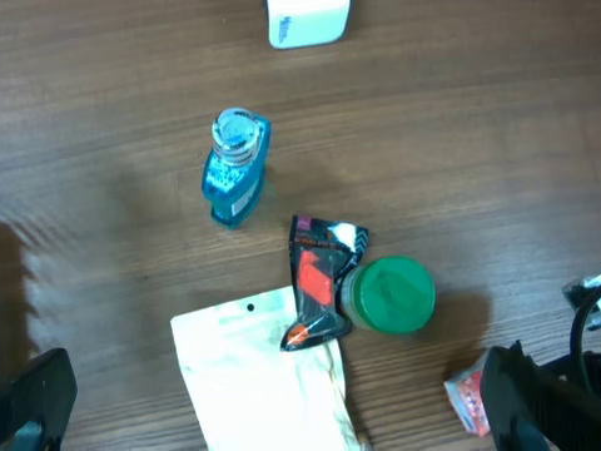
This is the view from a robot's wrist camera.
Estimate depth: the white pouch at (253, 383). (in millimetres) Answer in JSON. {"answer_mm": 369}
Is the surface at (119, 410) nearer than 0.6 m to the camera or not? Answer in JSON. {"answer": true}
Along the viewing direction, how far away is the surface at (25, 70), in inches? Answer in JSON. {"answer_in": 17.2}
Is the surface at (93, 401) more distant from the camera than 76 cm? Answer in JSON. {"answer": false}
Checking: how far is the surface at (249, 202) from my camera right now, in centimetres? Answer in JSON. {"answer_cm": 39.8}
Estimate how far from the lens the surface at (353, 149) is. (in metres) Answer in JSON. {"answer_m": 0.461}
